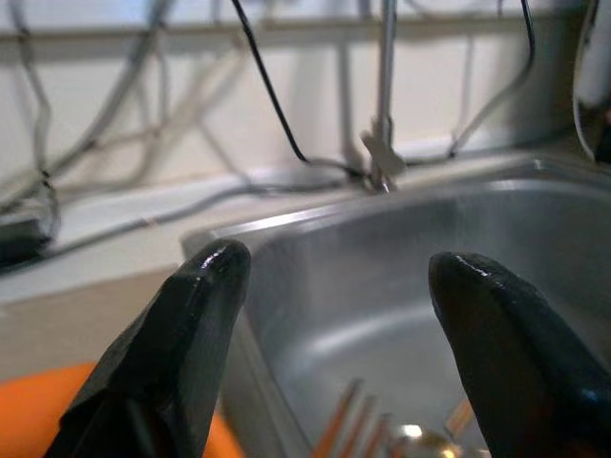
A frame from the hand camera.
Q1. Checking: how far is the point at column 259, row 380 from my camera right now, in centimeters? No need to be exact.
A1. 24 cm

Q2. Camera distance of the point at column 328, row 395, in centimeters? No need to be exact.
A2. 45 cm

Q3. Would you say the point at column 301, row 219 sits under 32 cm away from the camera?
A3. no

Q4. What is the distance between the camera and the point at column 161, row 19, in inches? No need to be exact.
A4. 15 in

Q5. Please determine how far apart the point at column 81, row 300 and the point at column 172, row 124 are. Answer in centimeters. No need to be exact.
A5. 22 cm

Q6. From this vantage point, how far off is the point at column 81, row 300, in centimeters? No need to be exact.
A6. 33 cm

